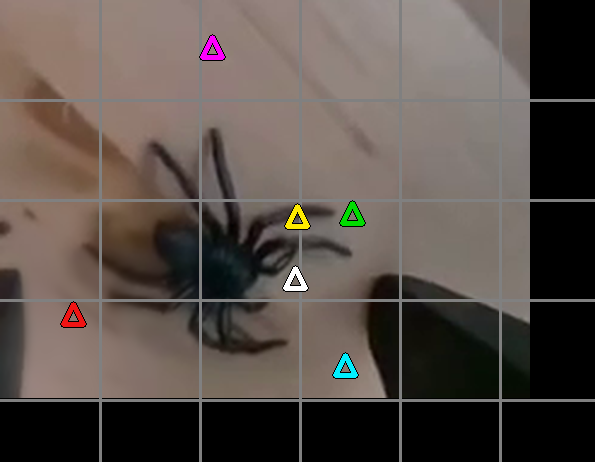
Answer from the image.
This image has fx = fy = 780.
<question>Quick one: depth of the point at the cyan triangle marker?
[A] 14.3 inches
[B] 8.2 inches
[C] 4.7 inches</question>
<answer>C</answer>
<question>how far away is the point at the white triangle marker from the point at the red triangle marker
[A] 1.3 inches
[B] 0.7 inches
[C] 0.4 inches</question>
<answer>A</answer>
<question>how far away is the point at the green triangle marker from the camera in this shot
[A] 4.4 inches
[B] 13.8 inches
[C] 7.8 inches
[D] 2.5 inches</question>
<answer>A</answer>
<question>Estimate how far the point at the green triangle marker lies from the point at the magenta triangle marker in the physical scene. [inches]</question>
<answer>1.2 inches</answer>
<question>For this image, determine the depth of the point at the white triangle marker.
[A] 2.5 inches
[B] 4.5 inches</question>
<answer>B</answer>
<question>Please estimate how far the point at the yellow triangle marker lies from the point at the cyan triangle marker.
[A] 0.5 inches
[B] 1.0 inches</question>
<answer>B</answer>
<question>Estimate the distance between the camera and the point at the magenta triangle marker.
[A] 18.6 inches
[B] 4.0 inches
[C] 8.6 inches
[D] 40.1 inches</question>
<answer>B</answer>
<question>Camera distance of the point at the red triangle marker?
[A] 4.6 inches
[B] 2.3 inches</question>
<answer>A</answer>
